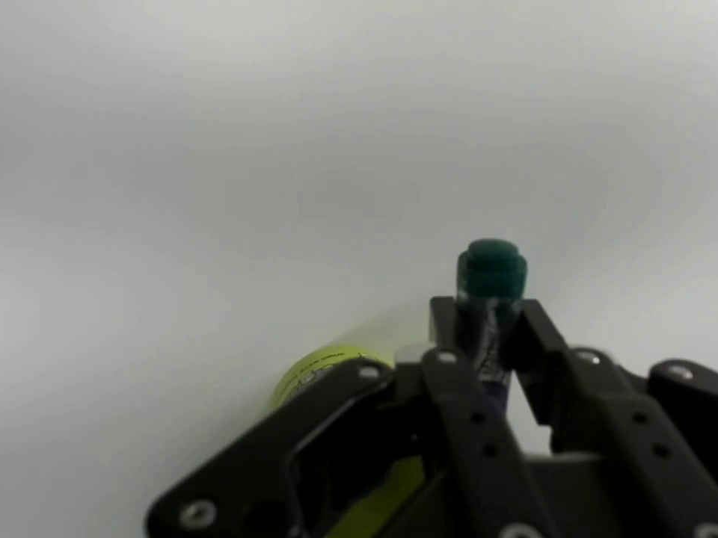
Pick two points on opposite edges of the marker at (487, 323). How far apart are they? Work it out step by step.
True size ~ 1.6 cm
Endpoints: (457, 319), (514, 327)
Size in pixels = sqrt((514 - 457)**2 + (327 - 319)**2) = 58 px
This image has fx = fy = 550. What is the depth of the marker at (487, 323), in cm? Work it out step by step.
Depth = focal length * true size / size in pixels = 550 * 1.6 / 58 = 15.2 cm
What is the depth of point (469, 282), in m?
0.15
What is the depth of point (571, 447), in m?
0.12
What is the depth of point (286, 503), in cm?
8.6
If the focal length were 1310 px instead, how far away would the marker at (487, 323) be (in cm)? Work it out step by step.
Depth = focal length * true size / size in pixels = 1310 * 1.6 / 58 = 36.1 cm
